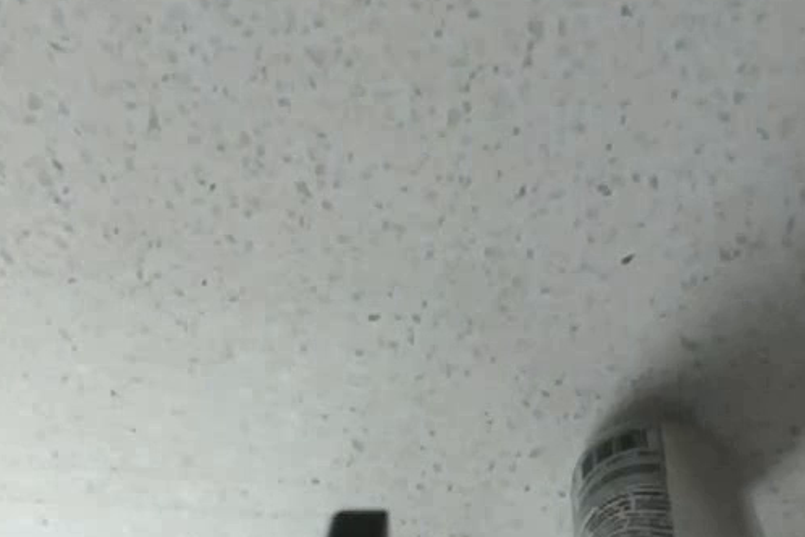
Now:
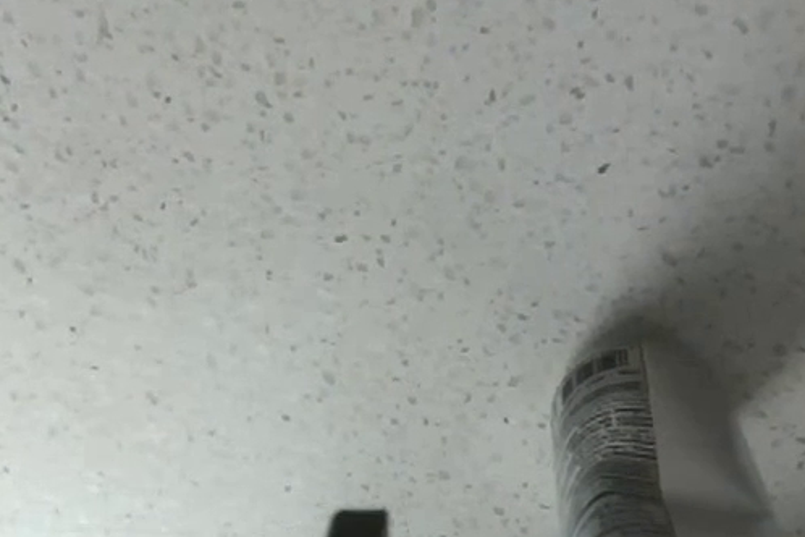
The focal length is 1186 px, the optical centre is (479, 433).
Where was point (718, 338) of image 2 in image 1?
[733, 418]
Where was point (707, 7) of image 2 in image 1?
[731, 114]
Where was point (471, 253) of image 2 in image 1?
[498, 333]
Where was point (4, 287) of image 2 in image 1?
[49, 354]
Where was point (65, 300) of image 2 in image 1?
[107, 367]
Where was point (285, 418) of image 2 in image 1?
[314, 481]
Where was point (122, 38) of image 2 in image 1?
[171, 128]
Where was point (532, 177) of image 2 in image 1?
[559, 265]
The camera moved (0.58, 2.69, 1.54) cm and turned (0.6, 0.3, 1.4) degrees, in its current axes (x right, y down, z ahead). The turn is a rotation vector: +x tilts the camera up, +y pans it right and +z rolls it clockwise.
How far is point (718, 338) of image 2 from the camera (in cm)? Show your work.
Same point in image 1: (733, 418)
Lens distortion: small
Corrected for the turn = (733, 418) rotated by (-0.6, -0.3, -1.4) degrees = (726, 424)
Shift in y = 424 - 338 = 86 px
Pixels from centre = 424 - 433 = -9 px
Depth = (focal length * move down - pixels from centre * move ahead) / shift = (1186 * 2.69 - (-9) * 1.54) / 86 = (3190.34 - (-13.86)) / 86 = 3204.2 / 86 = 37.3 cm
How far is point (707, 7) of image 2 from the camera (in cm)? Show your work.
Same point in image 1: (731, 114)
Lens distortion: small
Corrected for the turn = (731, 114) rotated by (-0.6, -0.3, -1.4) degrees = (716, 122)
Shift in y = 122 - 7 = 115 px
Pixels from centre = 122 - 433 = -311 px
Depth = (focal length * move down - pixels from centre * move ahead) / shift = (1186 * 2.69 - (-311) * 1.54) / 115 = (3190.34 - (-478.94)) / 115 = 3669.28 / 115 = 31.9 cm
